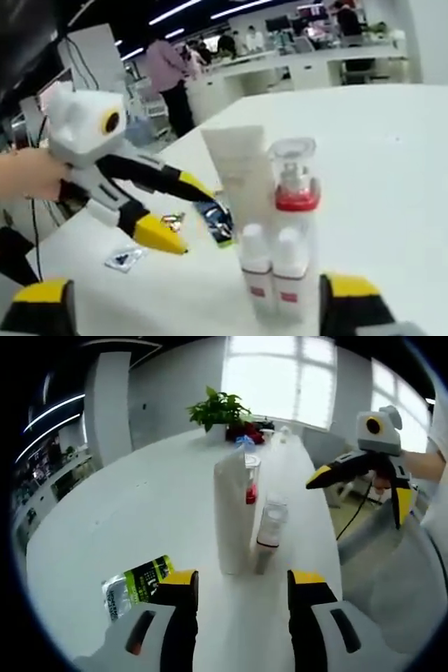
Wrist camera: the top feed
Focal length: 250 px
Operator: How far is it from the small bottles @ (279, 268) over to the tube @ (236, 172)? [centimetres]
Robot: 8.7 centimeters.
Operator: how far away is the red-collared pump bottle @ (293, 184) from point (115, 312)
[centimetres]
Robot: 27.8 centimeters.
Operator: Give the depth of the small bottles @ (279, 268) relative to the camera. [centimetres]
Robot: 17.9 centimeters.
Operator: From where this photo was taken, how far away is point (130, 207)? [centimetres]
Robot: 21.1 centimeters.
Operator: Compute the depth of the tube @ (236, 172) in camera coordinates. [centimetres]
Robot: 20.8 centimeters.
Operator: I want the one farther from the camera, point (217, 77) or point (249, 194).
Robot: Point (217, 77).
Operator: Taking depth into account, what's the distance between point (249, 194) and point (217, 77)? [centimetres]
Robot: 272.4 centimeters.
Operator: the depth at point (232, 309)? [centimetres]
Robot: 24.5 centimeters.
